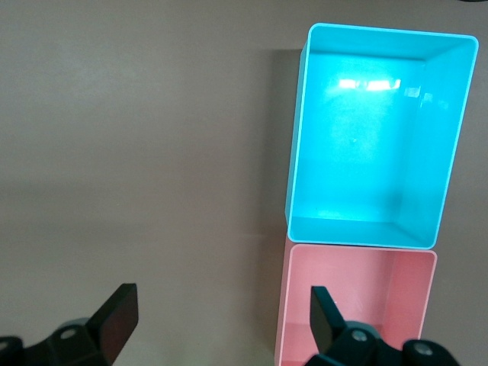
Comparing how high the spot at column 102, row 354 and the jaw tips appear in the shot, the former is lower.
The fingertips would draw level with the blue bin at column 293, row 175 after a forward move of 28.9 cm.
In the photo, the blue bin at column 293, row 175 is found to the right of the gripper.
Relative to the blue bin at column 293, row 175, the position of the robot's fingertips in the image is lower.
